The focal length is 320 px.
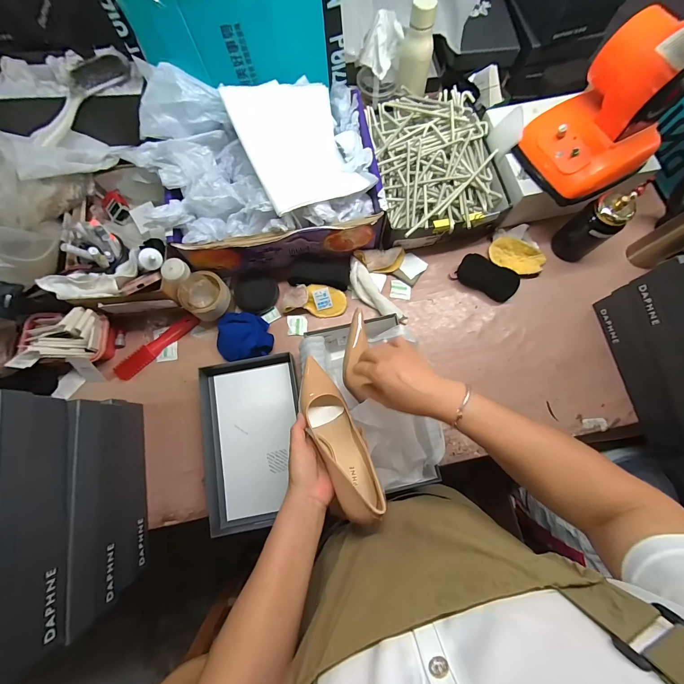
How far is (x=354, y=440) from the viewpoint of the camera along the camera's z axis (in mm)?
461

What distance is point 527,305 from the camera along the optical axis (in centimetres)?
67.7

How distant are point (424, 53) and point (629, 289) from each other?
61.9 centimetres

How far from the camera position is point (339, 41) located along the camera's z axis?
55.8 centimetres

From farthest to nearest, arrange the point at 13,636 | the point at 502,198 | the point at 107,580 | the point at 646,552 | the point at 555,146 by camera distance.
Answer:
the point at 502,198
the point at 555,146
the point at 107,580
the point at 13,636
the point at 646,552

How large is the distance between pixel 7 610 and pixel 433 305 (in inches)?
29.36

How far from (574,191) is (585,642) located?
684 millimetres

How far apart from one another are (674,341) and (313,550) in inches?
25.08

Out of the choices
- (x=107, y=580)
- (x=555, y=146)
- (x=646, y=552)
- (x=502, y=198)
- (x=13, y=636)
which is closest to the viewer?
(x=646, y=552)

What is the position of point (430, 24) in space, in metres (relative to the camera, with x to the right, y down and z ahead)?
(0.168, -0.607, 0.602)

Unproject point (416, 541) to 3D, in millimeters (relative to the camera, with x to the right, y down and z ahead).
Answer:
(77, 205, 325)

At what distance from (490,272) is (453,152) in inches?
10.01

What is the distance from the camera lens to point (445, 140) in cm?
64.9

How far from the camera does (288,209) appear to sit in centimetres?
54.9

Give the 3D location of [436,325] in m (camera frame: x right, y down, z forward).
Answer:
(0.203, -0.035, 0.675)

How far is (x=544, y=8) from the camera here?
715 mm

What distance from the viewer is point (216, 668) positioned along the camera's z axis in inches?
11.53

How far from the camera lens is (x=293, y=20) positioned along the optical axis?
0.521m

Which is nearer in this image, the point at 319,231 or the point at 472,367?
the point at 319,231

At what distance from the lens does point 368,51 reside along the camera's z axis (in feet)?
2.165

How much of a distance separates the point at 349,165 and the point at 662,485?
955mm

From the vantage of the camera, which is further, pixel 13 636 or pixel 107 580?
pixel 107 580

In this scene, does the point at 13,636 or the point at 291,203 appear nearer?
the point at 13,636
